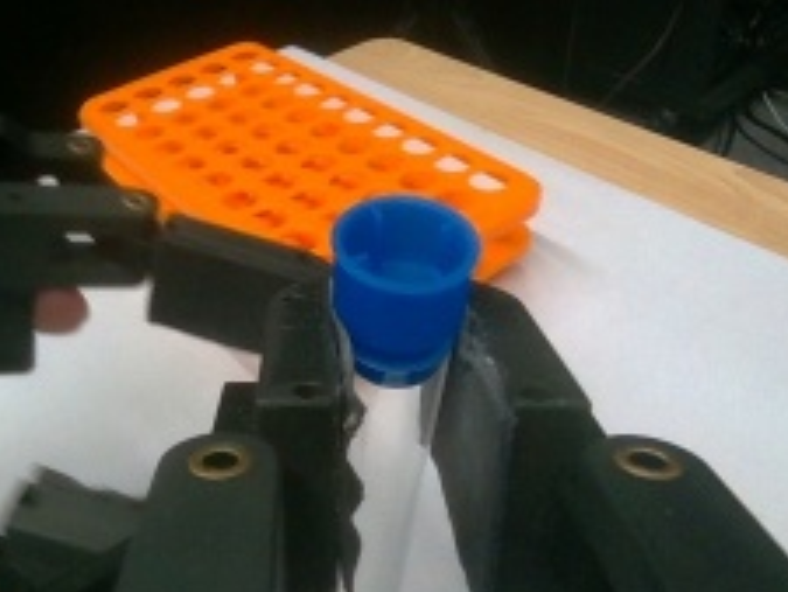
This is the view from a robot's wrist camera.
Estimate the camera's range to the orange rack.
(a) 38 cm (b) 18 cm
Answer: a
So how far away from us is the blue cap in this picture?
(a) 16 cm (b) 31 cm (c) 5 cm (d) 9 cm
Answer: d
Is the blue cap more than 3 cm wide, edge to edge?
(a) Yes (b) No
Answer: b
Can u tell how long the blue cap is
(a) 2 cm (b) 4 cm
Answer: a
